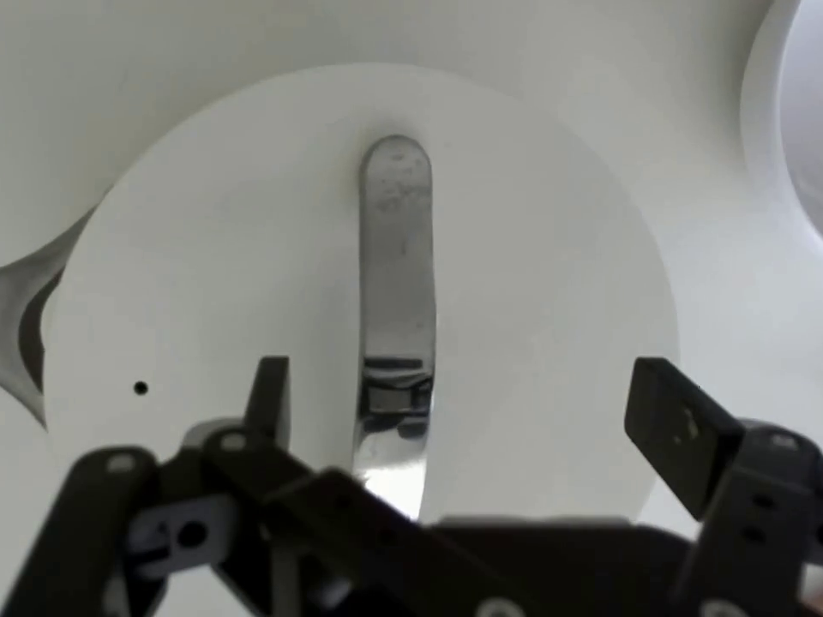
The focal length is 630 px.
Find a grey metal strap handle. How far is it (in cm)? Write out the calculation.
Location: (397, 174)
Endpoints: (361, 325), (436, 327)
Apparent span = √((436 - 361)² + (327 - 325)²) = 75 px
True span ≈ 2.1 cm
Depth = focal length · true span / apparent span = 630 · 2.1 / 75 = 17.6 cm
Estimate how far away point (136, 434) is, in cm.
19.5
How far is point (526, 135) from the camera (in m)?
0.19
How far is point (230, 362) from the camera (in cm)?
19.4
